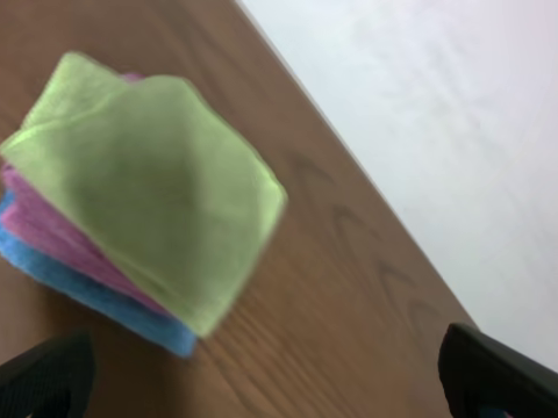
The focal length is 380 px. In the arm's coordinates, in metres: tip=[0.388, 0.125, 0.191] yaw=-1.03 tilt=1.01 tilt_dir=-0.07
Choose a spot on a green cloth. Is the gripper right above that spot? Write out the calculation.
Green cloth: pixel (123, 149)
Going straight down, the gripper lands at: (41, 333)
Error right in the image ≈ 0.004 m
Error up in the image ≈ 0.100 m
Image right, in the arm's axes = (cos(yaw), sin(yaw)) = (cos(-1.03), sin(-1.03)) = (0.515, -0.857)
Image up, in the arm's axes = (-sin(yaw), cos(yaw)) = (0.857, 0.515)
Move = error right * image right + error up * image up = 0.004 * (0.515, -0.857) + 0.100 * (0.857, 0.515) = (0.088, 0.048) m
Target = tip + move = (0.388, 0.125) + (0.088, 0.048) = (0.476, 0.173) m
Distance to move = sqrt(0.088^2 + 0.048^2) = 0.100 m
Lined up (within 0.02 m)? 0.100 >= 0.02, so no
